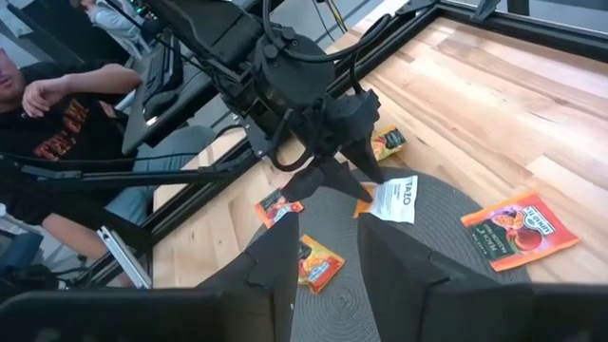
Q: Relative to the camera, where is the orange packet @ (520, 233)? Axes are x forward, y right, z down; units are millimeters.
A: 299, 215, 59
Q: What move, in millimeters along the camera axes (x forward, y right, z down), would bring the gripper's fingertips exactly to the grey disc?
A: 246, 27, 145
